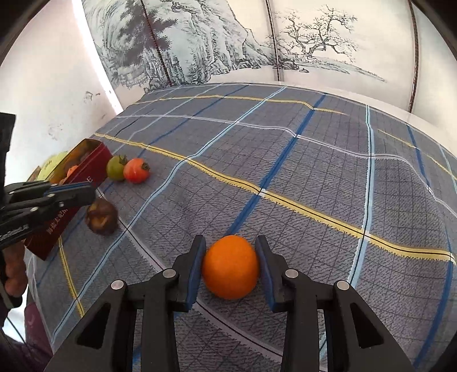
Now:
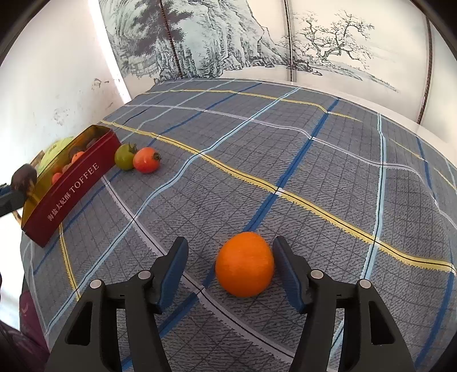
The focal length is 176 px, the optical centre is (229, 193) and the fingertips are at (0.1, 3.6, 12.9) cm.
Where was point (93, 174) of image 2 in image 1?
[87, 187]
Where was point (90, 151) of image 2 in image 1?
[84, 165]
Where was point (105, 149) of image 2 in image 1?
[98, 162]
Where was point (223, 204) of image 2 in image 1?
[207, 206]
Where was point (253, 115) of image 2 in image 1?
[238, 118]
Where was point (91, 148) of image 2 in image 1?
[85, 162]
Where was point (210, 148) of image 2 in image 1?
[196, 154]
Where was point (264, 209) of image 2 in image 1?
[247, 210]
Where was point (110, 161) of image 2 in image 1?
[102, 174]
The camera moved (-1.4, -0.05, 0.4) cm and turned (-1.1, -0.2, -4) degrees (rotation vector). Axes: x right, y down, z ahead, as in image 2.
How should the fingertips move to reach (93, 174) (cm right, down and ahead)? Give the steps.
Match in image 1: (87, 187)
Lens distortion: too large to triangulate
Depth by eye ≈ 21.3 cm
Right of the camera ≈ -21.1 cm
Down from the camera ≈ -2.9 cm
Offset = (right, down, depth) − fingertips = (-21.1, -2.9, 21.3) − (0.1, 3.6, 12.9) = (-21.2, -6.5, 8.4) cm
Is that point where the fingertips would close? no
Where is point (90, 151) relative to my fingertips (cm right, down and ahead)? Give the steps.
Match in image 1: (84, 165)
Lens distortion: too large to triangulate
Depth by eye ≈ 19.7 cm
Right of the camera ≈ -20.7 cm
Down from the camera ≈ -6.3 cm
Offset = (right, down, depth) − fingertips = (-20.7, -6.3, 19.7) − (0.1, 3.6, 12.9) = (-20.8, -9.9, 6.8) cm
Is that point where the fingertips would close? no
